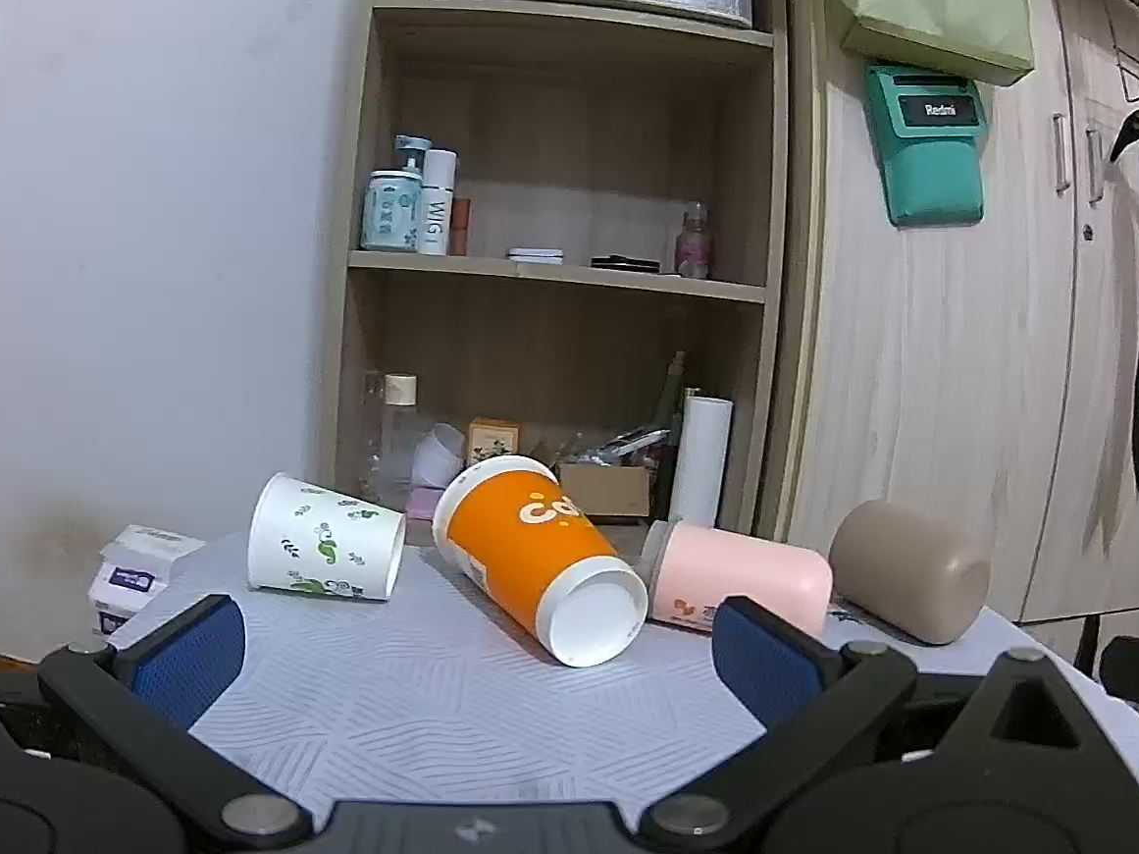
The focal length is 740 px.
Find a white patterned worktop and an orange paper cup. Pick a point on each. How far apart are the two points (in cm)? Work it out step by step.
White patterned worktop: at (462, 710), depth: about 31.7 cm
Orange paper cup: at (531, 558), depth: about 38.2 cm
Gap in the image plane: about 7.0 cm
Depth gap = 38.2 - 31.7 = 6.5 cm
Total distance = sqrt(gap in the image plane^2 + depth gap^2) = sqrt(7.0^2 + 6.5^2) = 9.6 cm
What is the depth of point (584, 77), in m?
0.927
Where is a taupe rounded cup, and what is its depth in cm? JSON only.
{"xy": [913, 569], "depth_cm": 40.1}
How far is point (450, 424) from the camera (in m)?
1.053
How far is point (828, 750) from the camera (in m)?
0.068
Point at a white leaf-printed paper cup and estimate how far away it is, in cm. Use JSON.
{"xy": [325, 550], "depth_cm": 39.9}
